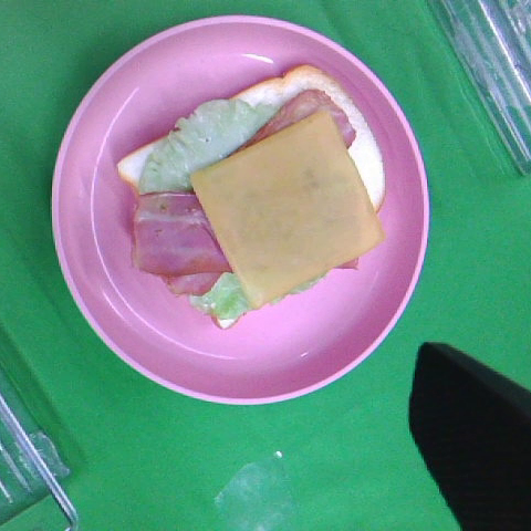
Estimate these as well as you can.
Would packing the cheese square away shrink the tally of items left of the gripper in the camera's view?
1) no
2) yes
1)
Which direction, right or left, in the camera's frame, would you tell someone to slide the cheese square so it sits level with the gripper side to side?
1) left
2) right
1)
